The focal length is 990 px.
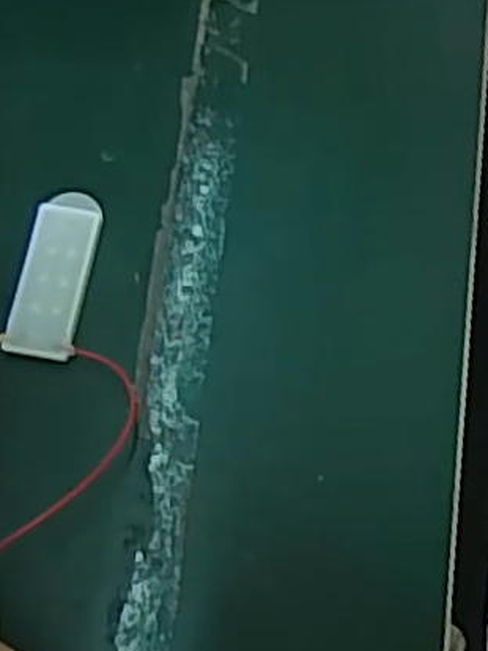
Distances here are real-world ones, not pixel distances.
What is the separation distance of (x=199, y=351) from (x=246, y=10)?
0.424 feet

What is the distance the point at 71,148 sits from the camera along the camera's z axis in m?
0.335

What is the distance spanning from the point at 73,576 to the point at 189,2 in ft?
0.691

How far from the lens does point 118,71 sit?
1.151 feet

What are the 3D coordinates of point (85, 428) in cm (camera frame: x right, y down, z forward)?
(-4.8, 3.1, 29.4)

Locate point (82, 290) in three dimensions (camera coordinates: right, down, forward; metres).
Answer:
(-0.051, -0.011, 0.310)

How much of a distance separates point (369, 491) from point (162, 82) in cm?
15.7

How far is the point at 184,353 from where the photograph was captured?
30.7 centimetres

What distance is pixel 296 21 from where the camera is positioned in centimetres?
35.8

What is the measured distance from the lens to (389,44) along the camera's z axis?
13.98 inches

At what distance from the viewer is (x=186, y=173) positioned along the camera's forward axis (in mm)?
328

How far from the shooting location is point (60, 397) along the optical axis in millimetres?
298

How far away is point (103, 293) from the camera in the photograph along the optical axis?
31.3cm

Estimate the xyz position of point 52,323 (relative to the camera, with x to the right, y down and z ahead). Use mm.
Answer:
(-59, 0, 306)

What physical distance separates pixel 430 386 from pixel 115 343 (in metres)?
0.115

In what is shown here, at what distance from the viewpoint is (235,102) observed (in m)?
0.342
